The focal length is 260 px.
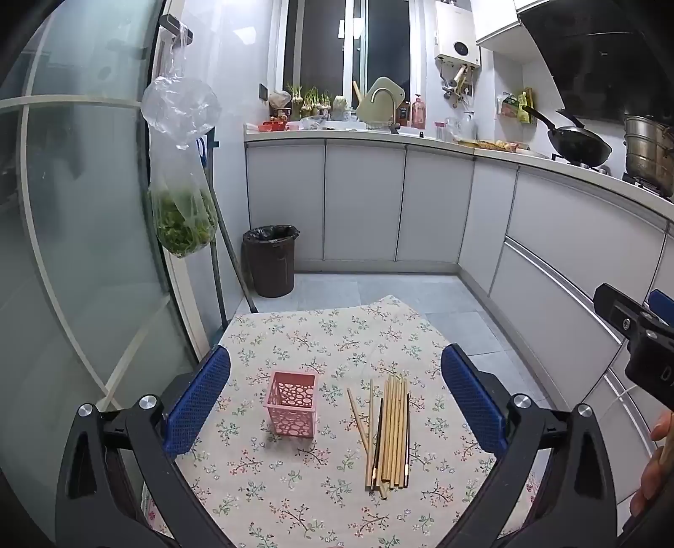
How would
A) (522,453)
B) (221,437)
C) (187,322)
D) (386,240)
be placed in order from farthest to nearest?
(386,240) > (187,322) > (221,437) > (522,453)

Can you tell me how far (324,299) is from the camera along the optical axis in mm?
1268

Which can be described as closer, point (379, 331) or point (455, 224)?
point (379, 331)

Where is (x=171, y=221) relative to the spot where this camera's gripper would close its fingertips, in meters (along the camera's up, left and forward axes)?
(0.114, 0.243, 0.189)

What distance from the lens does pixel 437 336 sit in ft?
2.07

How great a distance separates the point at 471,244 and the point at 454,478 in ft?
4.13

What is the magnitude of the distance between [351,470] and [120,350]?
40.7cm

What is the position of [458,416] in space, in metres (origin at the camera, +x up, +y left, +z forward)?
(-0.274, -0.237, 0.411)

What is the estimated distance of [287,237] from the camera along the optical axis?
3.864ft

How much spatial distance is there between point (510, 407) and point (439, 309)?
1.23 m

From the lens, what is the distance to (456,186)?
1256 millimetres

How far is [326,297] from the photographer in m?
1.28

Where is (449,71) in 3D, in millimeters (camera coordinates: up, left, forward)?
(1489, -816, 1321)

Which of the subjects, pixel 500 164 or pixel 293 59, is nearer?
pixel 500 164

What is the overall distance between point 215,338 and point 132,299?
0.56 meters

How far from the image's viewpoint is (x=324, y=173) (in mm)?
1224

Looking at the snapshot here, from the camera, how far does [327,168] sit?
47.77 inches

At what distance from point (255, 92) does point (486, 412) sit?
162.2 centimetres

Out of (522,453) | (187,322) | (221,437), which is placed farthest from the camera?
(187,322)

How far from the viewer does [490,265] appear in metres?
1.13

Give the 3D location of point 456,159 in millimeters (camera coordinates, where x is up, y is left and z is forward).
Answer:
(621, -639, 1186)

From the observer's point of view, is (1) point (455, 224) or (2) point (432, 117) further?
(2) point (432, 117)

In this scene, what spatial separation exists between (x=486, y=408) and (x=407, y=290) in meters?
1.33

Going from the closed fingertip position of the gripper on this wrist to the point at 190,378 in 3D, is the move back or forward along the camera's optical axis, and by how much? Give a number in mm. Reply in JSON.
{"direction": "back", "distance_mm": 49}

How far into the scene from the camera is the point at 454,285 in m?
1.41

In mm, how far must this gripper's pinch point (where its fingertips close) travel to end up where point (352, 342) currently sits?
492

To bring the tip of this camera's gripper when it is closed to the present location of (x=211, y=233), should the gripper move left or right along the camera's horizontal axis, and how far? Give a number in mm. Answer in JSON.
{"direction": "left", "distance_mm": 183}
